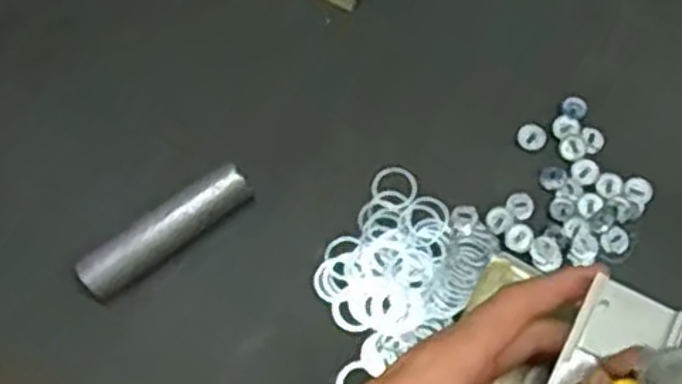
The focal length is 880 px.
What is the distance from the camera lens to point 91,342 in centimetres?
46.5

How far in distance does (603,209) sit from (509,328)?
0.12 m

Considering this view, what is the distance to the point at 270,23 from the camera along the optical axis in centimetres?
50.8

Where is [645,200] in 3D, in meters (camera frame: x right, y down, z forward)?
(0.163, 0.005, 0.461)

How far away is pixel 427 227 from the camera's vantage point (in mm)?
467

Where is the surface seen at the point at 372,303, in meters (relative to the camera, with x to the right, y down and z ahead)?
(0.016, 0.058, 0.456)

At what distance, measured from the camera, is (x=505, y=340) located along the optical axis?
1.202 ft

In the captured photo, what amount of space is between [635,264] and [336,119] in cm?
17.9

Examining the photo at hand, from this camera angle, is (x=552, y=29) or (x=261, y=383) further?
(x=552, y=29)

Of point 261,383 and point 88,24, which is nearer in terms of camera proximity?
point 261,383

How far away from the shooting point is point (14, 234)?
1.647ft

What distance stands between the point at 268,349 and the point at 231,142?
112mm

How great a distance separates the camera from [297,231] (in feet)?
1.54

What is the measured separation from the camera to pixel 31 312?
0.48m

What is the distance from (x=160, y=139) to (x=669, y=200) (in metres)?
0.28

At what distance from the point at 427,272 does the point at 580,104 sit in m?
0.13

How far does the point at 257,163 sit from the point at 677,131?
0.23 meters

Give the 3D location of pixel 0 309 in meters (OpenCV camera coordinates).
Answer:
(-0.183, 0.063, 0.490)

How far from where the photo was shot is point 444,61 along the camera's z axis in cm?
49.8

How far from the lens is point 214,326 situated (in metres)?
0.46
